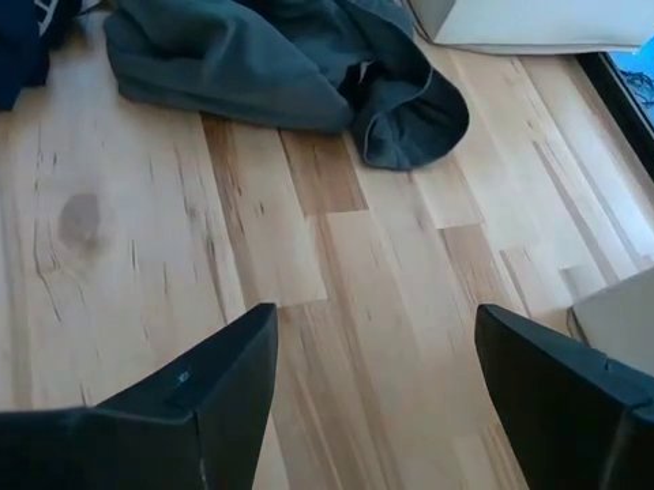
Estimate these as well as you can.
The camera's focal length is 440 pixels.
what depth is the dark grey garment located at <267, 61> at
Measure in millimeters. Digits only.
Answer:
244
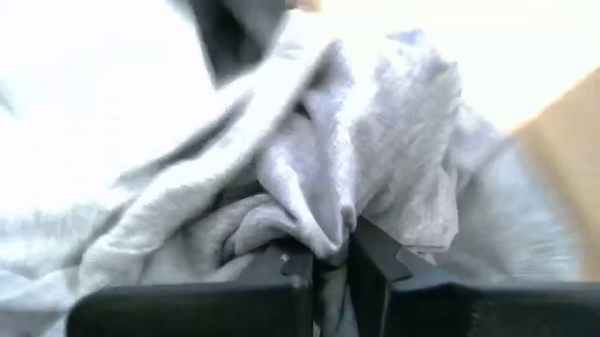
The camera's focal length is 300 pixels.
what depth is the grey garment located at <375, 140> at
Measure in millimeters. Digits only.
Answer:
97
